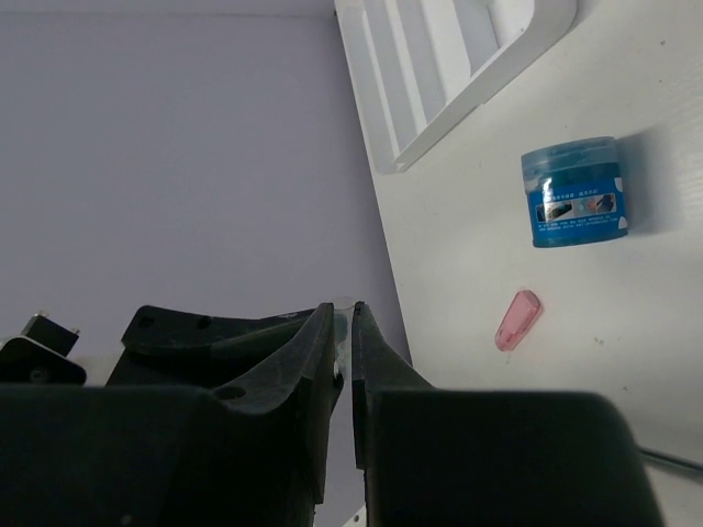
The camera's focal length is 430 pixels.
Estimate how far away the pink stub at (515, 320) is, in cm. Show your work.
Real span ~ 2.9 cm
Edge pixels: (505, 314), (530, 329)
Span in the image = sqrt((530 - 505)**2 + (329 - 314)**2) = 29 px
Depth = focal length * real span / span in the image = 430 * 2.9 / 29 = 43.0 cm
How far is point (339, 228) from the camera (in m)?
0.764
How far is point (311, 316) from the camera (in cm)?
12.9
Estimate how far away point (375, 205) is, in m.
0.791
